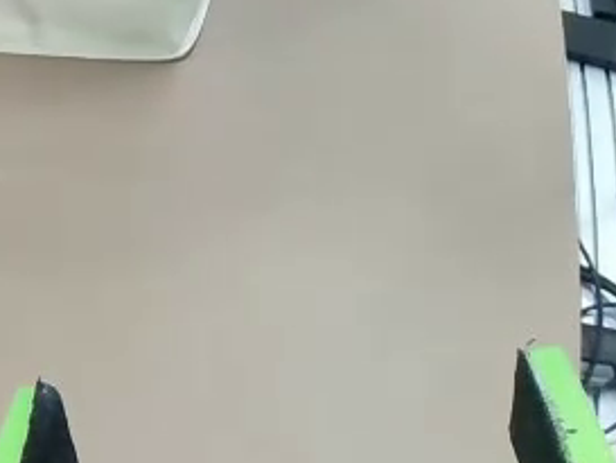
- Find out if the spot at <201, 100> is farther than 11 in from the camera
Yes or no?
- Yes
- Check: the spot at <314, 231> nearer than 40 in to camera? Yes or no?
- Yes
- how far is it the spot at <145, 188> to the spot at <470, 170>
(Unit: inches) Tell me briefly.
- About 9.8 in, straight-line.
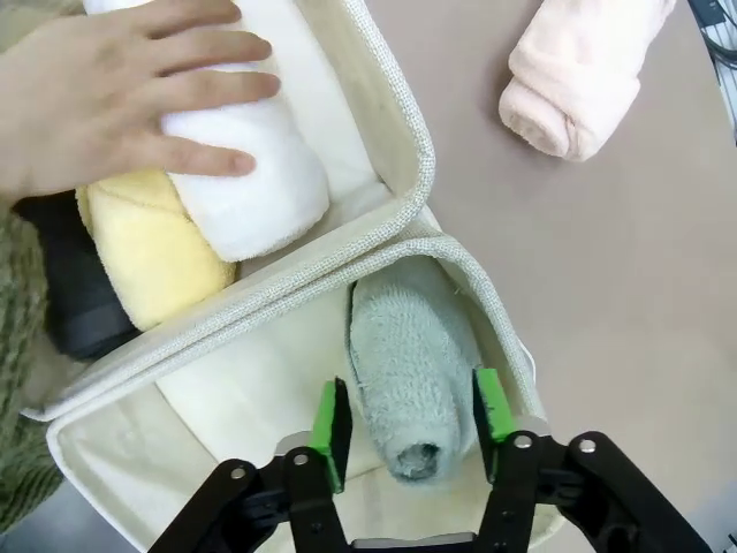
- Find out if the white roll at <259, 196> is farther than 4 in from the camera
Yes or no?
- Yes
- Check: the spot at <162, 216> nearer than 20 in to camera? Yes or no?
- Yes
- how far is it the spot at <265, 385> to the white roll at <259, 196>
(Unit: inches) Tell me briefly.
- About 7.0 in, straight-line.
